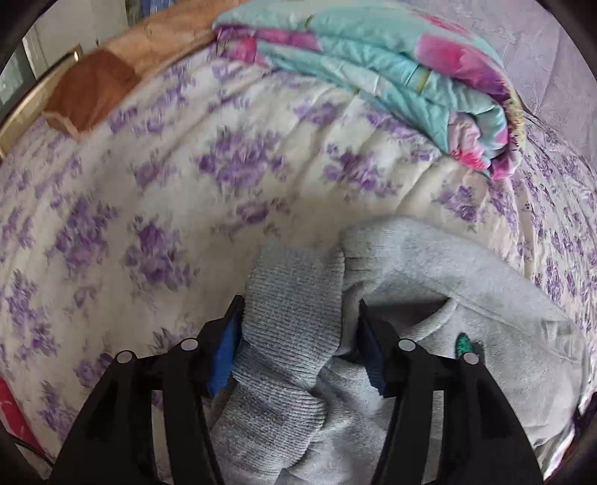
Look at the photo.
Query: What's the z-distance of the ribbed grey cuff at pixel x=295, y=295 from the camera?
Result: 10.0 cm.
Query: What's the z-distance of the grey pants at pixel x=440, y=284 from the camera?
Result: 11.4 cm.
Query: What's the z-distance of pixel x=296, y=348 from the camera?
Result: 8.9 cm.
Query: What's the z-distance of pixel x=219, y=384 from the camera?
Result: 6.6 cm.
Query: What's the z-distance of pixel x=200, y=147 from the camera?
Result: 16.5 cm.
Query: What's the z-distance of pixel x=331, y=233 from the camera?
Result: 14.5 cm.
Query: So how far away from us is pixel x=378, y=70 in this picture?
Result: 17.5 cm.
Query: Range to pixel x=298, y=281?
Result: 10.4 cm.
